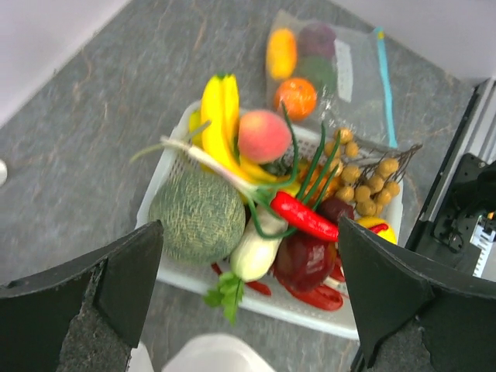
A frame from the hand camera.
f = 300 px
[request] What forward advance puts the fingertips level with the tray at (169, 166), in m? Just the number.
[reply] 0.21
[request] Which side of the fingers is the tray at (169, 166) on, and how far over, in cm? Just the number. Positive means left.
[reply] 11
